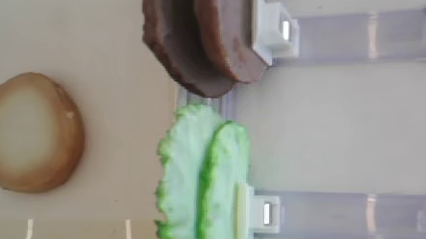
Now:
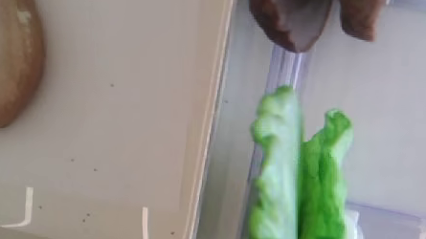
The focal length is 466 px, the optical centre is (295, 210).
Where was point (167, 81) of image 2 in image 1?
[153, 137]
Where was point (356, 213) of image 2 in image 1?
[277, 197]
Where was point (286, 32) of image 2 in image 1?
[193, 84]
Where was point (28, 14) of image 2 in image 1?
[72, 113]
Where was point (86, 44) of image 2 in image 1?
[107, 125]
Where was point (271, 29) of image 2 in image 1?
[183, 83]
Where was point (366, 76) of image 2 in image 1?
[270, 110]
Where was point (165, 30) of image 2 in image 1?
[150, 108]
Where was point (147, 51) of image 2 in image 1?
[141, 122]
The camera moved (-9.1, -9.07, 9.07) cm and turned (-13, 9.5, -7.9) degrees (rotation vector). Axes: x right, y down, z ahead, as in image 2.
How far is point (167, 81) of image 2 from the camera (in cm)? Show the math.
Match in image 1: (153, 137)
Lens distortion: small
Without the rotation = (153, 137) rotated by (13, -9.5, 7.9) degrees = (70, -15)
Disparity in x = 70 - 167 = -97 px
Pixels from centre = 70 - 295 = -225 px
Depth = (focal length * move right - pixels from centre * move ahead) / disparity = (466 * (-9.1) - (-225) * 9.07) / (-97) = (-4240.6 - (-2040.75)) / (-97) = -2199.85 / (-97) = 22.7 cm
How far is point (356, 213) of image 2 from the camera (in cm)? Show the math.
Match in image 1: (277, 197)
Lens distortion: small
Without the rotation = (277, 197) rotated by (13, -9.5, 7.9) degrees = (206, 79)
Disparity in x = 206 - 356 = -150 px
Pixels from centre = 206 - 295 = -89 px
Depth = (focal length * move right - pixels from centre * move ahead) / disparity = (466 * (-9.1) - (-89) * 9.07) / (-150) = (-4240.6 - (-807.23)) / (-150) = -3433.37 / (-150) = 22.9 cm
